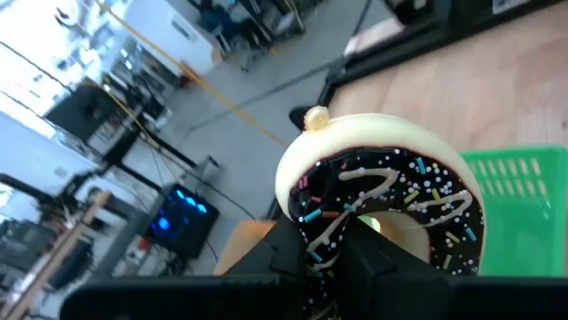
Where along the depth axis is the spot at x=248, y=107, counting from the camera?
Measured from the camera, the spot at x=248, y=107 is 3.88 m away.
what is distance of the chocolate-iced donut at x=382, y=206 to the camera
By my estimate, the chocolate-iced donut at x=382, y=206 is 0.09 m from the camera.
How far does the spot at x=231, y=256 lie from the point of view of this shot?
The spot at x=231, y=256 sits 0.39 m from the camera.
